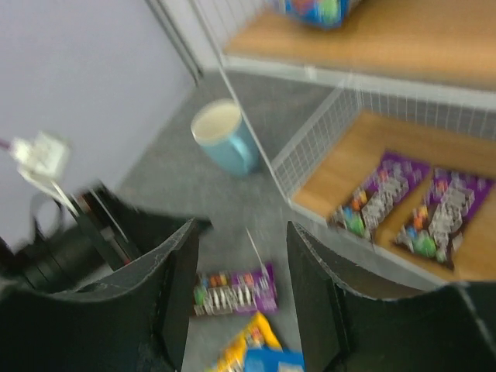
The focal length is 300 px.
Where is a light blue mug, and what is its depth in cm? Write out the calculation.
Pixel: (219, 129)
Opposite edges: (208, 105), (240, 175)
Size in the image = √((240 - 208)² + (175 - 105)²) = 77 px
Actual size ≈ 12.4 cm
Distance = focal length × actual size / size in the image = 300 × 12.4 / 77 = 48.3 cm
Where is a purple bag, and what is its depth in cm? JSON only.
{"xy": [431, 234], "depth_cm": 31.5}
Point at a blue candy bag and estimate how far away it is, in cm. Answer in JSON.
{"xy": [322, 13], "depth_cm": 19.2}
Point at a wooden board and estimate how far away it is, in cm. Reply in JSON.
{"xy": [353, 158], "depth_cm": 42.9}
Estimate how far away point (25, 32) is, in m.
0.52
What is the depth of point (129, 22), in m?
0.67
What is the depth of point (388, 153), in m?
0.40
